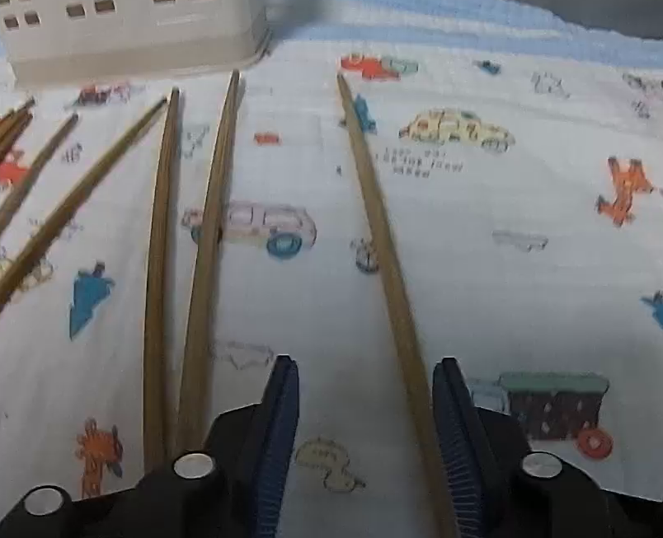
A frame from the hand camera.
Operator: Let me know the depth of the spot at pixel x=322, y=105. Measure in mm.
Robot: 252 millimetres
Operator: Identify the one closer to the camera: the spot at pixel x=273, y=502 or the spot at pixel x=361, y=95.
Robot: the spot at pixel x=273, y=502
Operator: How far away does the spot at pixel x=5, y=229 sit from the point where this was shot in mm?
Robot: 206 millimetres
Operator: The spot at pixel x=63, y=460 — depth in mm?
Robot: 136 millimetres
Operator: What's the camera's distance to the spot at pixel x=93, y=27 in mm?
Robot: 261 millimetres
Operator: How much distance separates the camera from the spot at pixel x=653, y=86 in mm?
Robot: 265 millimetres
